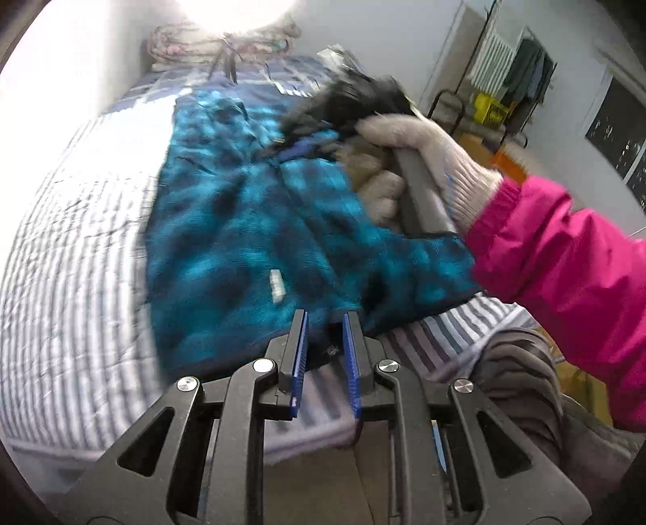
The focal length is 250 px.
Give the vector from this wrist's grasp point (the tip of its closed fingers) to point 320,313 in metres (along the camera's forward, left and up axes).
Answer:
(0.064, 0.003, -0.011)

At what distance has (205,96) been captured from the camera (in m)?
0.381

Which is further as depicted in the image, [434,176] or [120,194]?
[120,194]

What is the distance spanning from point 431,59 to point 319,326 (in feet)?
8.340

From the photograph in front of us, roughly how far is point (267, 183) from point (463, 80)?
219.0cm

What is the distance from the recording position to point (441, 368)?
20.2 cm

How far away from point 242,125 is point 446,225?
0.326 m

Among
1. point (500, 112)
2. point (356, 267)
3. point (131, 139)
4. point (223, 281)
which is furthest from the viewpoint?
point (500, 112)

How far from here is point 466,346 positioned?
22.4 centimetres

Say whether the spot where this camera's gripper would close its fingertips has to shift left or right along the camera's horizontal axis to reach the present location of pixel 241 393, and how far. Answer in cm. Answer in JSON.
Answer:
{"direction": "left", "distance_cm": 2.4}

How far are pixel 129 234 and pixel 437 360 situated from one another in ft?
1.180

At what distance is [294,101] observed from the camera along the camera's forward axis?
0.515m

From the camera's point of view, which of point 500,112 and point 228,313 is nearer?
point 228,313

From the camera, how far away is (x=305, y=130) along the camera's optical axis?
15.8 centimetres

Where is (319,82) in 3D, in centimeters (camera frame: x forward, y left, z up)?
(80.3, 1.8, 68.8)

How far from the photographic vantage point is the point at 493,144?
1.551 meters

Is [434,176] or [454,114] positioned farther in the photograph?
[454,114]

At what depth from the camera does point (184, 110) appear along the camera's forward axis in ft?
1.122

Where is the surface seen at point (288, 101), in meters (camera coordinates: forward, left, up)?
(0.508, 0.086, 0.372)

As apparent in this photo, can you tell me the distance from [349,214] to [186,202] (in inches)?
7.09

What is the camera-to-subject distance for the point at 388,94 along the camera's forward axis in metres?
0.143

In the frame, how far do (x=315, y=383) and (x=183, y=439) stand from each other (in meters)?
0.153

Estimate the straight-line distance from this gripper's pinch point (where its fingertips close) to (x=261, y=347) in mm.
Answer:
72

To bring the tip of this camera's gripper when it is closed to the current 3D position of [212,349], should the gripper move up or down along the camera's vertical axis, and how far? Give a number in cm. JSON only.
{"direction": "down", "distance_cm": 3.6}

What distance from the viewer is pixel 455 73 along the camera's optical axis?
172.5 cm

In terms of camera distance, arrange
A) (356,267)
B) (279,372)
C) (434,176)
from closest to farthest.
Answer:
(279,372), (434,176), (356,267)

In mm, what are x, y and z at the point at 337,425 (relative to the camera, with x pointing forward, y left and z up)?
(163, -11, -134)
